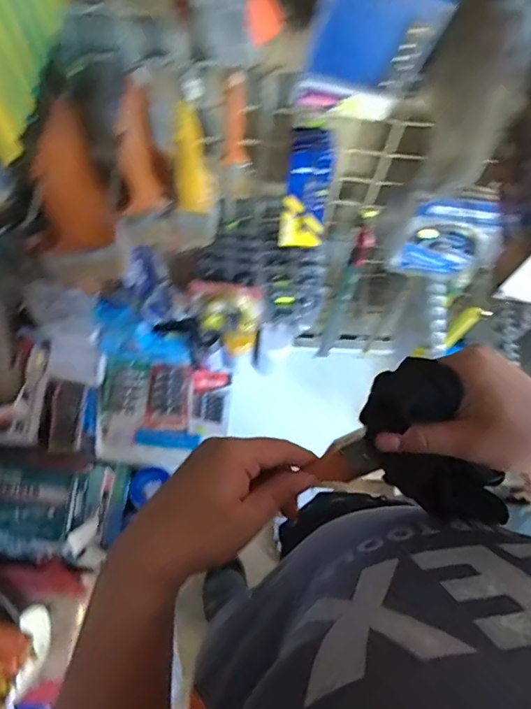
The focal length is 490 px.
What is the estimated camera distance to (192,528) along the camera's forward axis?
12.49 inches

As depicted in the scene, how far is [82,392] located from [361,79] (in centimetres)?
82.0

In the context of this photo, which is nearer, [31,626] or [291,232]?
[291,232]

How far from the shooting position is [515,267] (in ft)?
1.619

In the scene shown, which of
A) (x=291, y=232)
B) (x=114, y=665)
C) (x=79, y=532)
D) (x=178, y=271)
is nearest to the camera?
(x=114, y=665)

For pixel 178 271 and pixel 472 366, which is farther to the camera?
pixel 178 271

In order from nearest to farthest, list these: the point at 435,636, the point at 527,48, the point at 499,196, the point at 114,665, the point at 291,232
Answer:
1. the point at 435,636
2. the point at 114,665
3. the point at 527,48
4. the point at 499,196
5. the point at 291,232

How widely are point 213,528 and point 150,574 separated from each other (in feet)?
0.155

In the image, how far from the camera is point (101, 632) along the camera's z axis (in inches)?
12.34

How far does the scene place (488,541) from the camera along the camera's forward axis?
0.319 metres

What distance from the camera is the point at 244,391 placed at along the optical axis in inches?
43.67

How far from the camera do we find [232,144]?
572 millimetres

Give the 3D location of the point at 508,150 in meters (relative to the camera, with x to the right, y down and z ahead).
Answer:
(0.269, -0.225, 0.545)

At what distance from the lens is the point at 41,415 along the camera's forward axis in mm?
1011

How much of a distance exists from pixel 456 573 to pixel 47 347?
0.936 metres

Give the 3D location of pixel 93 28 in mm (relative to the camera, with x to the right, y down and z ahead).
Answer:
(-165, -312, 474)

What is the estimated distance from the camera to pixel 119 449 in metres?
1.058

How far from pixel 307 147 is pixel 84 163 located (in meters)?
0.249

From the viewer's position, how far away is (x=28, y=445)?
986 mm

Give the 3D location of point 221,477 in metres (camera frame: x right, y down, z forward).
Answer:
(-0.029, 0.081, 0.328)

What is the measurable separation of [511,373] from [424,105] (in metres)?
0.334

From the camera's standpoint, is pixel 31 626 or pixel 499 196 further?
pixel 31 626

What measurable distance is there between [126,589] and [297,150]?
0.475 metres
